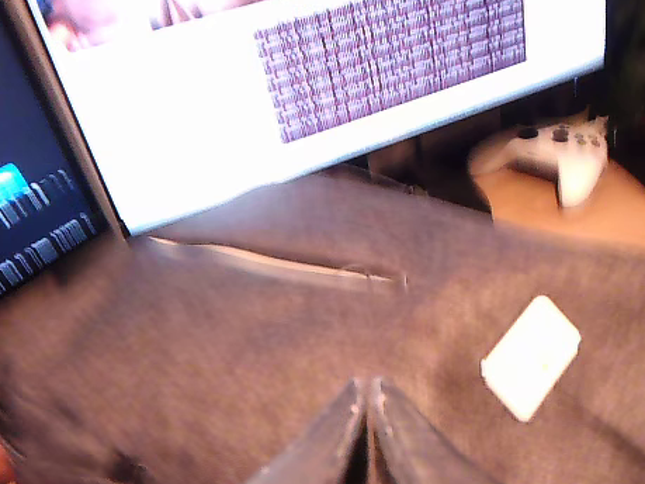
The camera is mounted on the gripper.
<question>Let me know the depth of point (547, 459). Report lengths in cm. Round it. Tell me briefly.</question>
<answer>Point (547, 459) sits about 27 cm away.</answer>
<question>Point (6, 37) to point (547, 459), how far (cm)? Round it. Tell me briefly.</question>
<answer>About 47 cm.</answer>
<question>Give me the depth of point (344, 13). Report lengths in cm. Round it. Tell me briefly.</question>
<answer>Depth: 59 cm.</answer>
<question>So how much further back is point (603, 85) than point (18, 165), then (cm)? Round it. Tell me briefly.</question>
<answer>My estimate is 27 cm.</answer>
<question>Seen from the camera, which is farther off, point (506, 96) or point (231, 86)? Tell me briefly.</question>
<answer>It's point (506, 96).</answer>
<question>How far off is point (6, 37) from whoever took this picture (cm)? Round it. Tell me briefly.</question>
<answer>About 49 cm.</answer>
